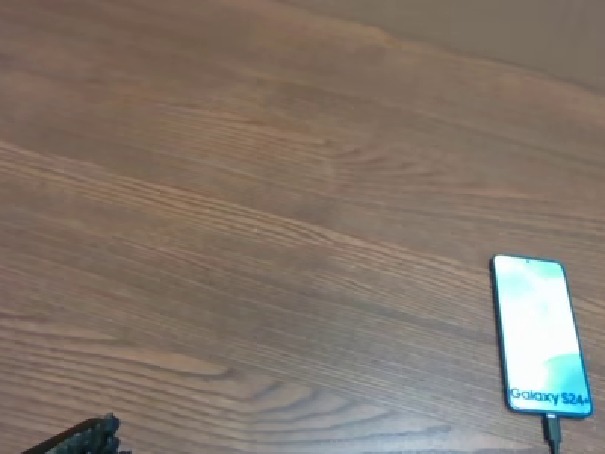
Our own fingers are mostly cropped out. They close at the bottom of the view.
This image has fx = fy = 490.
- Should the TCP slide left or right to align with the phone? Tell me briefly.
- From what I can see, right.
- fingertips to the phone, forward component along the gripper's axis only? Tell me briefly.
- 280 millimeters ahead.
